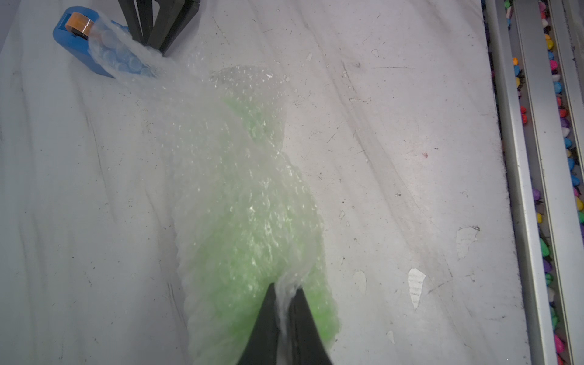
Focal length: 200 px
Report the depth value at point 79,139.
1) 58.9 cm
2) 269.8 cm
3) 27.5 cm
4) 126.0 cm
3

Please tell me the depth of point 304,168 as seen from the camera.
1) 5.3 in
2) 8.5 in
2

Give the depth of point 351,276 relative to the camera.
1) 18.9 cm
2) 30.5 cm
1

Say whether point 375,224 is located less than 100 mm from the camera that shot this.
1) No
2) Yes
1

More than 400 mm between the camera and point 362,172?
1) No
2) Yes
1

